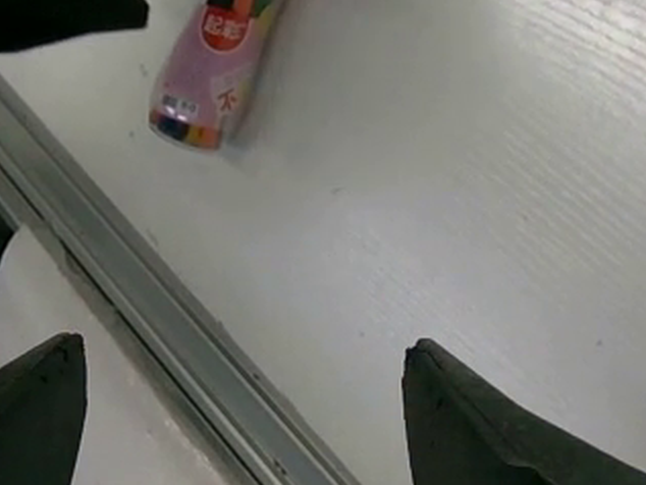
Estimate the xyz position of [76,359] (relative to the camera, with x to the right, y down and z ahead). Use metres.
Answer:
(-0.044, 0.021, 0.139)

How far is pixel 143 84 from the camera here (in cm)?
48.9

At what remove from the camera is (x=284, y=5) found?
0.424m

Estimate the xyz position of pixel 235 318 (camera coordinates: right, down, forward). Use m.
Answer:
(-0.050, 0.043, 0.450)

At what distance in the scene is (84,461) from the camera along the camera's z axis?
0.523 m

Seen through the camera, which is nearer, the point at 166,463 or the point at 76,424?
the point at 76,424

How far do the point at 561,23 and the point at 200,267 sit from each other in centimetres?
23.7

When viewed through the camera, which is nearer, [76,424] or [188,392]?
[76,424]

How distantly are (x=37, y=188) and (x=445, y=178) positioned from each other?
321 millimetres

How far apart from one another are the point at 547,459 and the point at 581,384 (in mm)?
263

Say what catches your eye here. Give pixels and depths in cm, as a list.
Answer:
- pink block [231,17]: 39.9 cm

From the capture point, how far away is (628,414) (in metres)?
0.326

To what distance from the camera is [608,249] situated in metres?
0.329

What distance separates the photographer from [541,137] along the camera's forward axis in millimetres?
344

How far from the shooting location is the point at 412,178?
1.251 ft

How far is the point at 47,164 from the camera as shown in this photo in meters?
0.550

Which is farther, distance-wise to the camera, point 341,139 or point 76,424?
point 341,139

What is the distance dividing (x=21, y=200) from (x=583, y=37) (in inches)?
16.00
